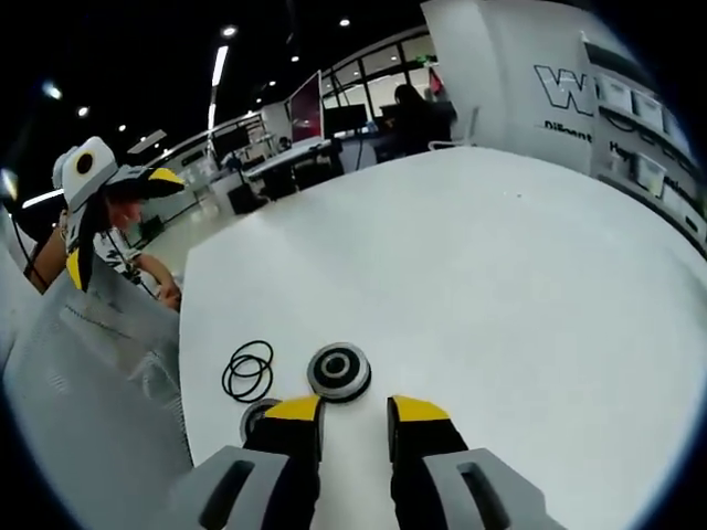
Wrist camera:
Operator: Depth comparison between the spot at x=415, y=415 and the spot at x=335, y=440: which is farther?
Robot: Probably the spot at x=335, y=440.
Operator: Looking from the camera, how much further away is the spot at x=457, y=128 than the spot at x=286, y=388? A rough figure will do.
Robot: Estimated 1505 millimetres.
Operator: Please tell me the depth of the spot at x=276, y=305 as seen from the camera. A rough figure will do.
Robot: Depth: 239 millimetres.
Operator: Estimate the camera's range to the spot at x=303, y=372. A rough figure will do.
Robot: It's 169 millimetres away.
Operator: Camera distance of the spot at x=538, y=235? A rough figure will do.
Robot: Maybe 247 millimetres.
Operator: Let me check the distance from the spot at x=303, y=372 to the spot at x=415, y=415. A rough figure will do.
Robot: Estimated: 113 millimetres.
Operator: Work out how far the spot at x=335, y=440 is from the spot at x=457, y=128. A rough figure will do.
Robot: That's roughly 2355 millimetres.
